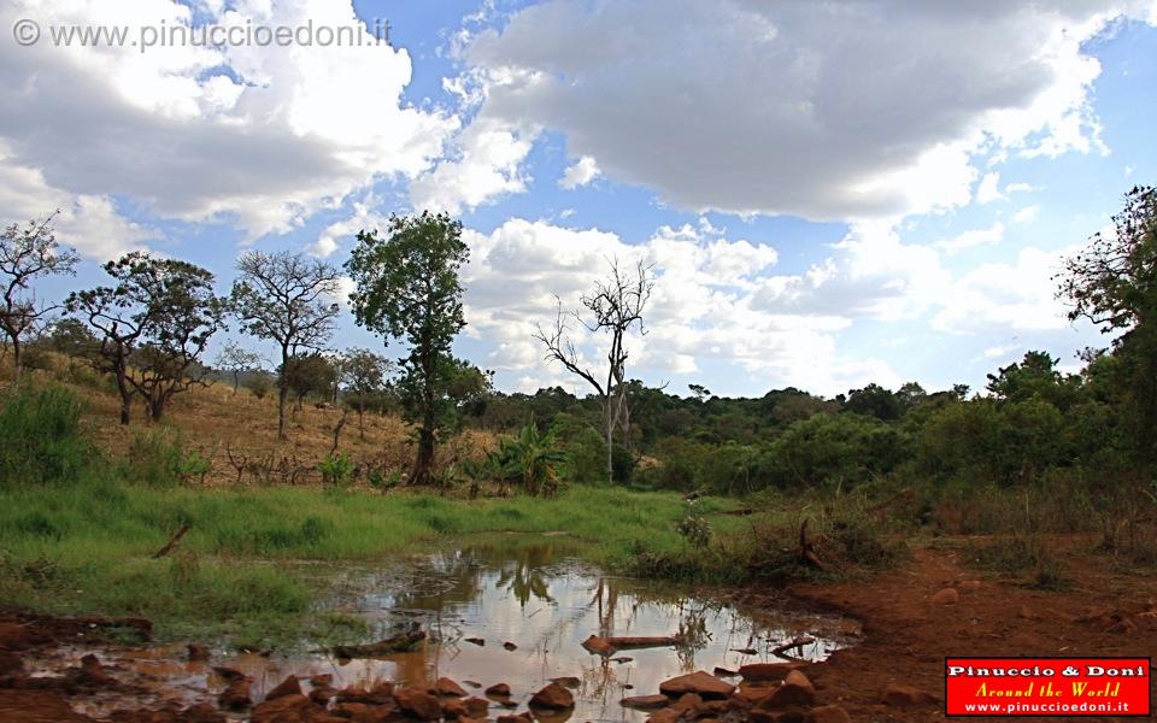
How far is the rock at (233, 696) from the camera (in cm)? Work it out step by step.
Edge pixels: (218, 698), (251, 698)
True size ≈ 21.4 cm
Apparent size = 251 − 218 = 33 px
Focal length ≈ 820 px
Distance from the camera = focal length × true size ÷ apparent size = 820 × 21.4 ÷ 33 = 531.8 cm
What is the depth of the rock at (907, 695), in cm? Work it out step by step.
Edge pixels: (881, 696), (940, 698)
True size ≈ 38.8 cm
Apparent size = √((940 − 881)² + (698 − 696)²) = 59 px
Distance from the camera = focal length × true size ÷ apparent size = 820 × 38.8 ÷ 59 = 539.3 cm
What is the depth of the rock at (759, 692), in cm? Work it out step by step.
Edge pixels: (737, 689), (776, 690)
True size ≈ 27.2 cm
Apparent size = √((776 − 737)² + (690 − 689)²) = 39 px
Distance from the camera = focal length × true size ÷ apparent size = 820 × 27.2 ÷ 39 = 571.9 cm
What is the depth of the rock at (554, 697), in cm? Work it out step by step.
Edge pixels: (528, 701), (575, 705)
True size ≈ 31.9 cm
Apparent size = √((575 − 528)² + (705 − 701)²) = 47 px
Distance from the camera = focal length × true size ÷ apparent size = 820 × 31.9 ÷ 47 = 556.6 cm
